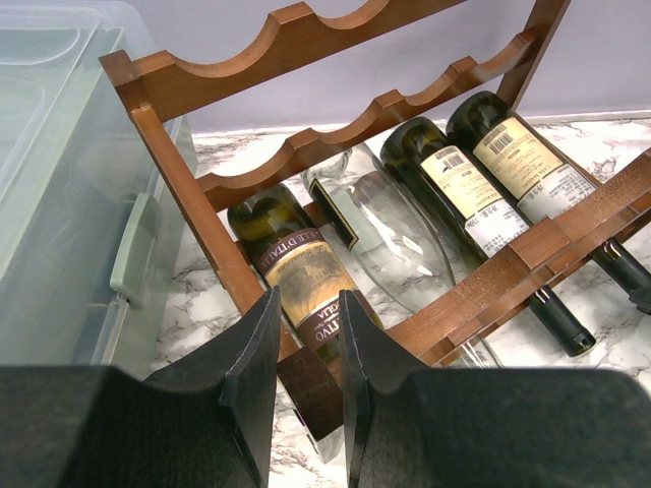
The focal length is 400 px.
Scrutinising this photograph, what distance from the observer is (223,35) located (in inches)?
17.58

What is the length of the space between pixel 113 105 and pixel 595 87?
1.996ft

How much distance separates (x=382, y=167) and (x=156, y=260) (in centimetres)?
24.6

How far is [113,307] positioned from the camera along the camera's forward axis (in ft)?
1.008

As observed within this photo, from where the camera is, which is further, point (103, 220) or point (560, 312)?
point (560, 312)

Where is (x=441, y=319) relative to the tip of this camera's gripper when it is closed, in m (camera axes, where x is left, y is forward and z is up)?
(-0.055, 0.021, -0.011)

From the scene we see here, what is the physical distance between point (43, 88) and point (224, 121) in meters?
0.276

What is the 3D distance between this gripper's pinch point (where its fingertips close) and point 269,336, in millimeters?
40

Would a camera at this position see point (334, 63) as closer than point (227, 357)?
No

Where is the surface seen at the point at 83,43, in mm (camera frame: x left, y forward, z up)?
(201, 324, 169)

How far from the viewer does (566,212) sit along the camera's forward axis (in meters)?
0.198

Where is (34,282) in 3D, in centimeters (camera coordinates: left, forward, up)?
(18.4, 24.6, -2.1)

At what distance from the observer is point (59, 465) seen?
0.031 meters

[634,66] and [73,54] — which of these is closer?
[73,54]

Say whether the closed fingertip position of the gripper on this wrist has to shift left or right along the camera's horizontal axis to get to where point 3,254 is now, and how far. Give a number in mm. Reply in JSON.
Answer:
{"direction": "left", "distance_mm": 183}

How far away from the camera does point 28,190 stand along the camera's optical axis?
251 mm

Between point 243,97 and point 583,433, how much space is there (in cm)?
55.7

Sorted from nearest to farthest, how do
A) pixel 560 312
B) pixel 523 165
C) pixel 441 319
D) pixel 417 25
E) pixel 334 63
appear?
pixel 441 319, pixel 560 312, pixel 523 165, pixel 417 25, pixel 334 63

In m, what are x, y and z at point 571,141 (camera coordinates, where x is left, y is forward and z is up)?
(-0.340, 0.554, 0.151)

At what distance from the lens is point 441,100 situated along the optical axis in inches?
16.36

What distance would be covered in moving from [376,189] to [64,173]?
0.889 feet

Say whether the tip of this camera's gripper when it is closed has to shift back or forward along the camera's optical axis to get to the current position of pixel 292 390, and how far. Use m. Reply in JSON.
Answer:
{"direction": "back", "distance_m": 0.020}

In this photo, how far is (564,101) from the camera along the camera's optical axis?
0.570 m

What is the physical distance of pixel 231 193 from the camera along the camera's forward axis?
13.24 inches

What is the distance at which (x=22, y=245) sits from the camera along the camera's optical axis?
0.240 metres

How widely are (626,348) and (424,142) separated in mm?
300

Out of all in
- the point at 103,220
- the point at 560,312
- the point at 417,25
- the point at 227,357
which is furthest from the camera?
the point at 417,25
